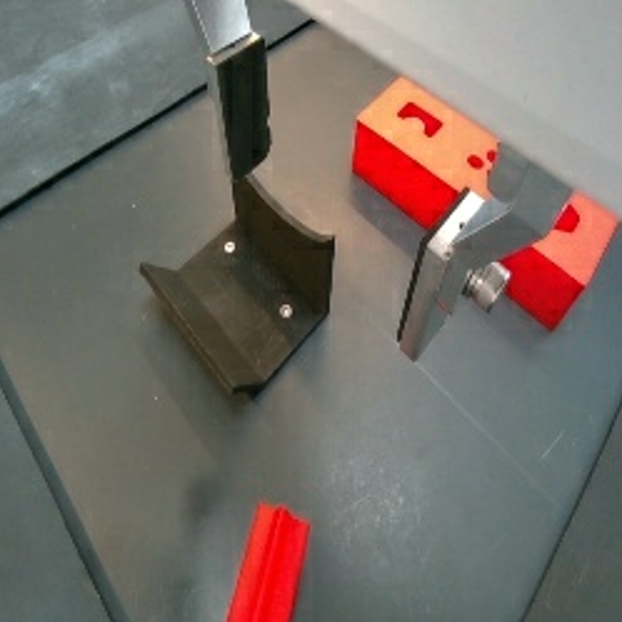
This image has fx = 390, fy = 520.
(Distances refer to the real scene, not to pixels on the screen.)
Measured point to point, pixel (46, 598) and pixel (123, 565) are 44mm apart.
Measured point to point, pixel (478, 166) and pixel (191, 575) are 352mm apart.
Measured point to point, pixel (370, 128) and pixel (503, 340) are 192mm apart.
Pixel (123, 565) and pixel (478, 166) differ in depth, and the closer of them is pixel (123, 565).
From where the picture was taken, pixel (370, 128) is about 381mm away.
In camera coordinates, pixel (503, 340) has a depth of 338mm.
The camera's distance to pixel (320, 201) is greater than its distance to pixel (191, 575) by 153mm.
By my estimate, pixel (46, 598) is 221mm from the camera.
